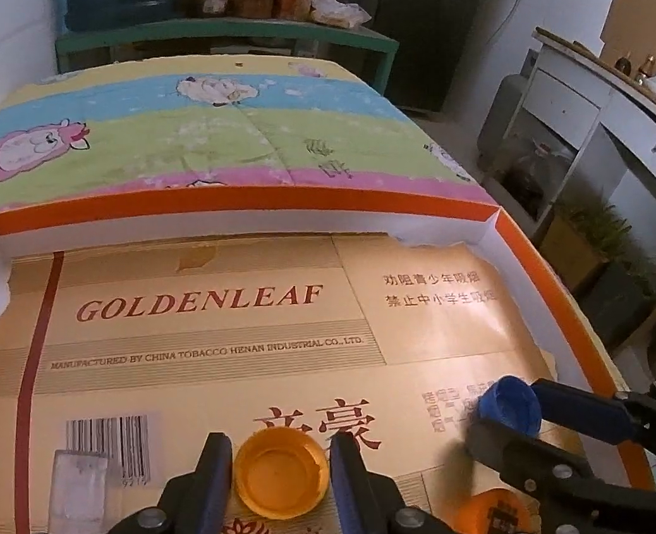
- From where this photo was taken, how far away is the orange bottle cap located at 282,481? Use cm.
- 11.1 cm
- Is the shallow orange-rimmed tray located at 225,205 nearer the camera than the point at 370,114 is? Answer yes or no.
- yes
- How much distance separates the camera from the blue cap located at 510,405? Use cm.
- 15.3 cm
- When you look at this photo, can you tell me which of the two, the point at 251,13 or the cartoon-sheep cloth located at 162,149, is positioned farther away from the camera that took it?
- the point at 251,13
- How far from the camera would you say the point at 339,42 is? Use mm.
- 844 mm
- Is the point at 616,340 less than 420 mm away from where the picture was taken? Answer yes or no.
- no
